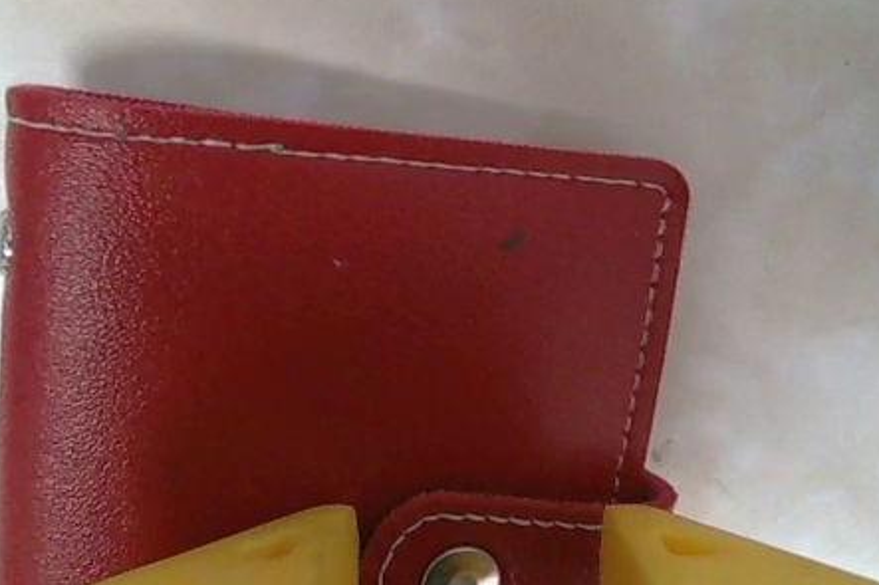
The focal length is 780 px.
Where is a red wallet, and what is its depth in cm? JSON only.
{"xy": [270, 318], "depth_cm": 8.2}
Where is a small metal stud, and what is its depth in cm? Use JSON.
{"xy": [465, 578], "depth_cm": 8.9}
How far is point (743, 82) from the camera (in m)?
0.106
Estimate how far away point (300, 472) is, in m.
0.086
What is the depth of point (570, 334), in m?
0.089
